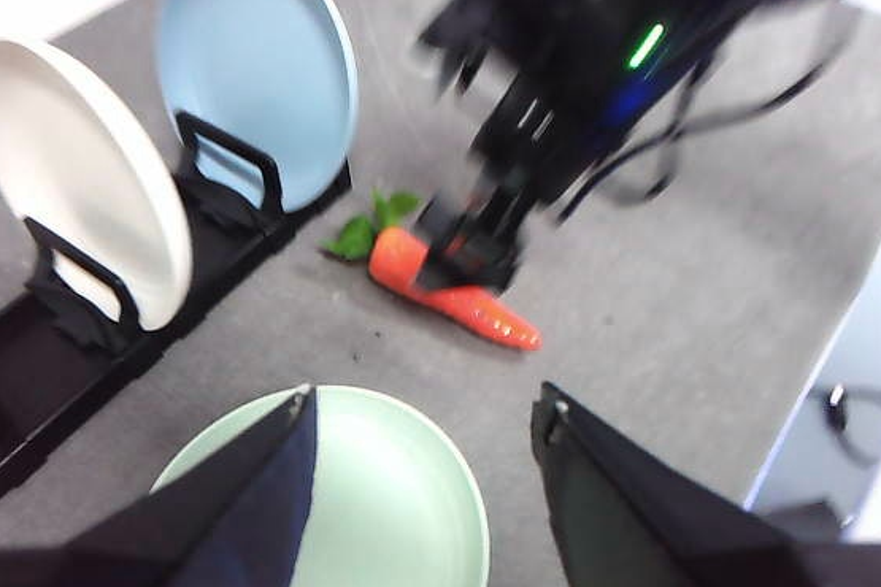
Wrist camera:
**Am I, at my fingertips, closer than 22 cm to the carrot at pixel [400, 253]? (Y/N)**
N

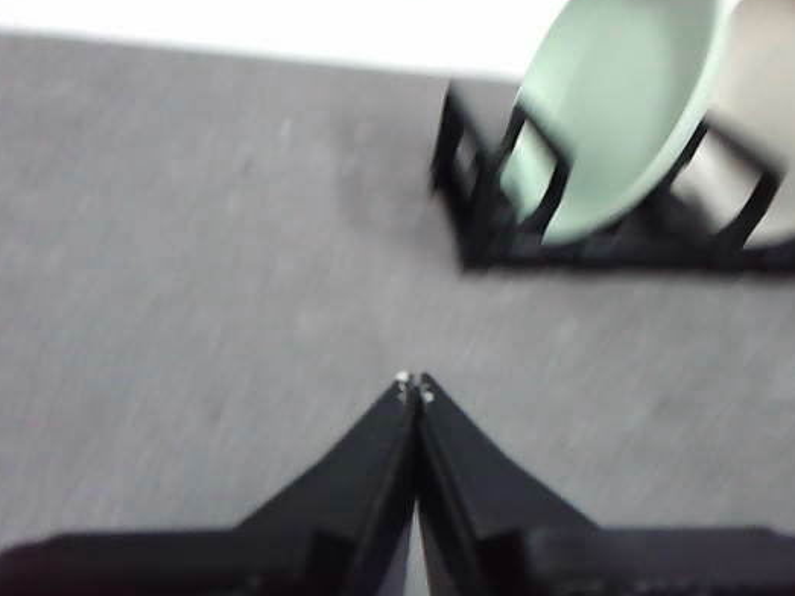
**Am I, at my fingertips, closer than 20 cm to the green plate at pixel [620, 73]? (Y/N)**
N

